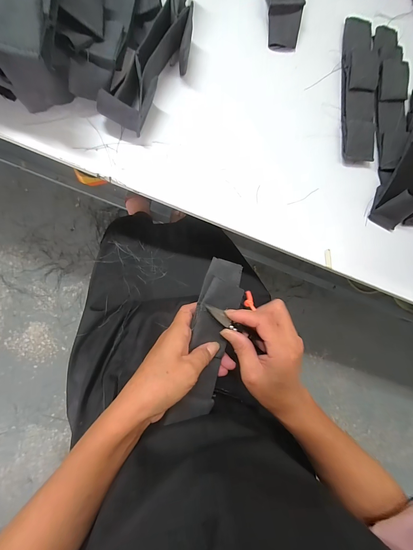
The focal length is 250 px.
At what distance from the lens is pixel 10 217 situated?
100.8 centimetres

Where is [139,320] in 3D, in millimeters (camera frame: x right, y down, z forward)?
(-109, 74, 406)

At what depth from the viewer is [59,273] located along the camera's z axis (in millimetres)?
1041

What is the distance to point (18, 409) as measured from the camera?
104.8 centimetres

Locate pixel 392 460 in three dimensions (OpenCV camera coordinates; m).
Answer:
(0.954, 0.954, 1.287)

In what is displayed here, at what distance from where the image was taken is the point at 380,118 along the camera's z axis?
374 millimetres

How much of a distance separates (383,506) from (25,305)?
1224 millimetres

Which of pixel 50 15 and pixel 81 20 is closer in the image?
pixel 50 15

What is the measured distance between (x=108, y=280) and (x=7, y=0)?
328 mm

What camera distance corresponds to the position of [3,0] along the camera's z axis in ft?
0.691

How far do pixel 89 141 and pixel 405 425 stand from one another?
5.931 feet

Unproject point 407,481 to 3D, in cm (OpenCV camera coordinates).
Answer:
(103.0, 106.1, 128.6)

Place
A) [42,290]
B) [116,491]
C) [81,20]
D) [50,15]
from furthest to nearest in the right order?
[42,290]
[81,20]
[50,15]
[116,491]

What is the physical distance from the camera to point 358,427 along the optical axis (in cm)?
126.0

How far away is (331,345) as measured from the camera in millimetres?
1216

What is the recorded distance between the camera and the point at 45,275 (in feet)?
3.393

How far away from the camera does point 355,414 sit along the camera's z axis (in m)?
1.273

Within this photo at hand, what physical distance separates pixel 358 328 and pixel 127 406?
4.121 feet

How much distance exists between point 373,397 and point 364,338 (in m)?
0.346

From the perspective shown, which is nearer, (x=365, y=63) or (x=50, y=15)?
(x=50, y=15)

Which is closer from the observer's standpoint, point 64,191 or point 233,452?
point 233,452

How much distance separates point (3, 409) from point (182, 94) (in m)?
1.354

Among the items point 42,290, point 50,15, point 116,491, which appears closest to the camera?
point 116,491
